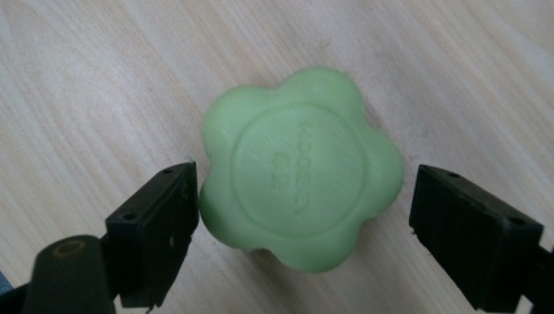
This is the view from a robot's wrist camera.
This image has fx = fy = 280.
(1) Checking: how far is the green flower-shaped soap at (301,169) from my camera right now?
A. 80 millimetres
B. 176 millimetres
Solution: A
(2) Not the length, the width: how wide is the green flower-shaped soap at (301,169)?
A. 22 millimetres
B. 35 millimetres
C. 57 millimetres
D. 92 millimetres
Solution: C
